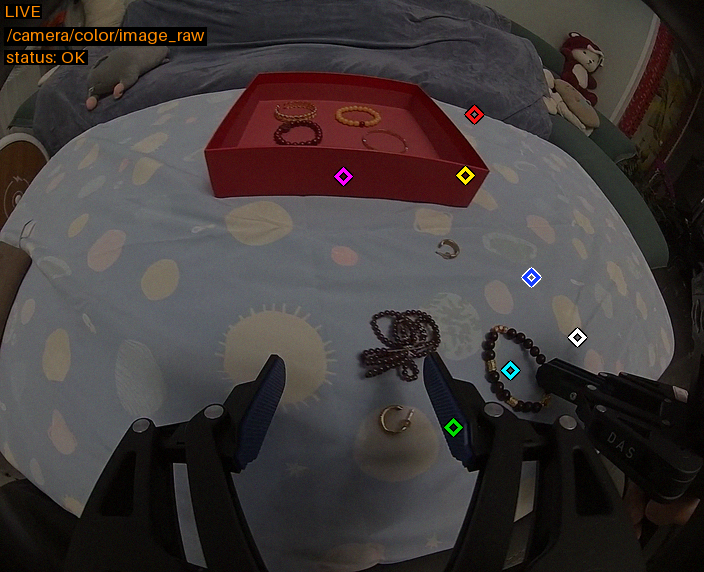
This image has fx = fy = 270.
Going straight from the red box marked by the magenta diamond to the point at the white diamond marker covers 255 mm.
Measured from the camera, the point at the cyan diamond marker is 162 mm away.
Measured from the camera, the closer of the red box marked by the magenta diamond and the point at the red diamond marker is the red box marked by the magenta diamond.
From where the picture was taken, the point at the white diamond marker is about 185 mm away.
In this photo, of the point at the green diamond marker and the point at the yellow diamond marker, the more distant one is the point at the yellow diamond marker.
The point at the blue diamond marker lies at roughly 211 mm from the camera.
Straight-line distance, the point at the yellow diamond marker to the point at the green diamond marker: 203 mm.
